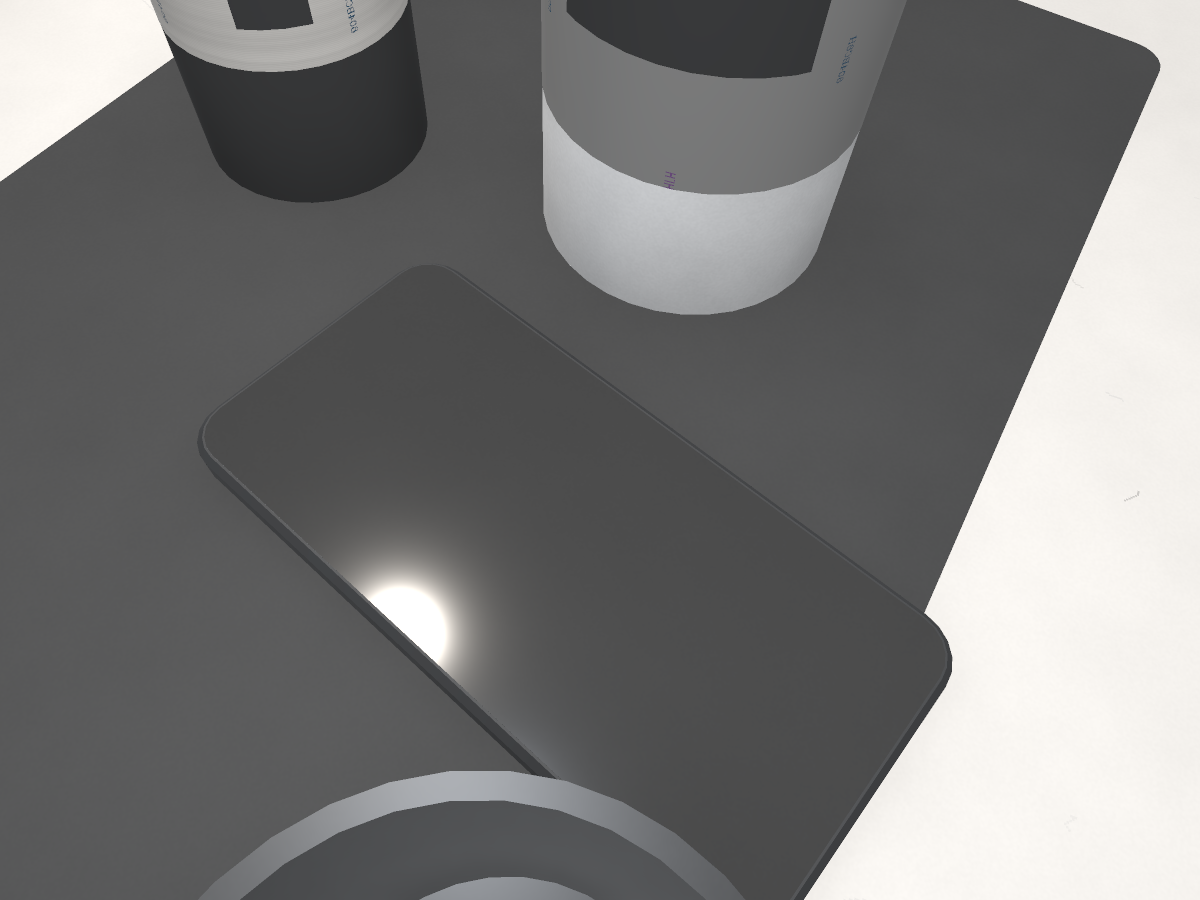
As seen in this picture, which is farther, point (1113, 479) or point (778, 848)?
point (1113, 479)

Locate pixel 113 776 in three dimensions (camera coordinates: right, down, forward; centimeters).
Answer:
(-8.9, 6.0, 16.6)

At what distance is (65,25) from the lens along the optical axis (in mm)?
274

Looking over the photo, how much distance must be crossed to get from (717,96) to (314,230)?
116 millimetres

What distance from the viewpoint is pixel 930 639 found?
0.178 metres

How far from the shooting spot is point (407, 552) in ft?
0.597

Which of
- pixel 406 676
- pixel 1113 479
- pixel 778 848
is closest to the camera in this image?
pixel 778 848

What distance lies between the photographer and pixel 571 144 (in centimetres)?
20.1

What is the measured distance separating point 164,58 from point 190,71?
67 mm

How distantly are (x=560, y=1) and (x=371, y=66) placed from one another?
6.2 centimetres

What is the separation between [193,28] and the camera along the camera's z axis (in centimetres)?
20.1

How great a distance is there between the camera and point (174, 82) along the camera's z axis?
0.263 metres

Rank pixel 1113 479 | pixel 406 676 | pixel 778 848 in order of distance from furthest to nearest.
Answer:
pixel 1113 479 > pixel 406 676 > pixel 778 848

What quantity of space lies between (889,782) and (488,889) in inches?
3.02

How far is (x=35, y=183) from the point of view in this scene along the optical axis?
0.240 m

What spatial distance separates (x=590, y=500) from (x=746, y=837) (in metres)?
0.071

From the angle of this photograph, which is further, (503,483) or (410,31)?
(410,31)

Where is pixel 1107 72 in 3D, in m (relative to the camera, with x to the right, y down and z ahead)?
(0.160, -0.119, 0.286)

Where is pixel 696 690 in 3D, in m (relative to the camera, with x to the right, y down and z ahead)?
(0.018, 0.045, 0.170)

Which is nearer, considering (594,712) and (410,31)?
(594,712)

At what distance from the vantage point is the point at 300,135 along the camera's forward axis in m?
0.223

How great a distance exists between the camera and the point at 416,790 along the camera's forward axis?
0.311ft

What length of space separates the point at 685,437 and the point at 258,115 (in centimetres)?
12.8
